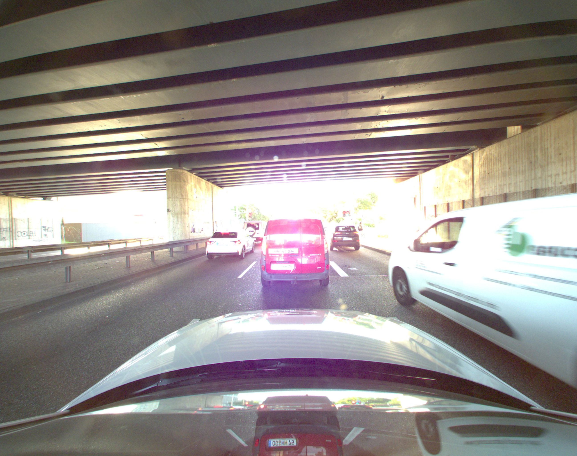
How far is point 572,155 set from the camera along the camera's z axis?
6557 mm

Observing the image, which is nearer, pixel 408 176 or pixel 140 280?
pixel 140 280

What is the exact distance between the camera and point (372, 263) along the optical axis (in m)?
8.61

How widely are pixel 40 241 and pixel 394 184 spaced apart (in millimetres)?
35106

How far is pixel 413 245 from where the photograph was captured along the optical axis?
11.4ft

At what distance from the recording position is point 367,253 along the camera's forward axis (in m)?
11.7

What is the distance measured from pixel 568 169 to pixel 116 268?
1493 cm

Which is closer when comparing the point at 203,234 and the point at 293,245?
the point at 293,245

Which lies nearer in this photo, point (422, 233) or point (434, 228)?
point (434, 228)

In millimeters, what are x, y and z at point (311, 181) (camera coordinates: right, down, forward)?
(1617, -3846, 18749)

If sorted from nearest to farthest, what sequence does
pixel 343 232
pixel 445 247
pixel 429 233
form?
pixel 445 247
pixel 429 233
pixel 343 232

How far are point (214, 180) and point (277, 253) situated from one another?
45.2 ft

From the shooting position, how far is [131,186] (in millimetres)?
19460

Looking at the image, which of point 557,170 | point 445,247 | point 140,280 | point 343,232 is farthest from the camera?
point 343,232

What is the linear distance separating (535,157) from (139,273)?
13.9 metres

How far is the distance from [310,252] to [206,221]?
12381 millimetres

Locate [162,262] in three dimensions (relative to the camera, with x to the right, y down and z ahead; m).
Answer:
(-5.21, 1.41, 8.63)

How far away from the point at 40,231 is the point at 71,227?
18.6ft

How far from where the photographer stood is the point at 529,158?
25.5ft

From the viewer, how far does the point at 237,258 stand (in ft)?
34.0

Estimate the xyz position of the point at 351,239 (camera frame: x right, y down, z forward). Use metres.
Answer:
(3.48, 0.76, 12.71)

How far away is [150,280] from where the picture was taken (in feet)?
20.7

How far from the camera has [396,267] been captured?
4.51 metres
